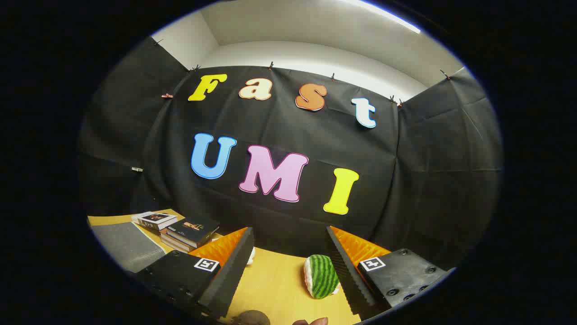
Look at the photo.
Relative to the camera, the green-striped shoe @ 321,276 sits at a depth of 36.1cm.
Relative to the camera, point 328,66 sits at a depth of 101.4cm.
From the look of it, point 222,203 is 80.9cm from the camera.
The camera is separated from point 217,83 by 91.8cm.
Seen from the camera, of point 253,194 and point 375,77 the further one is point 375,77.
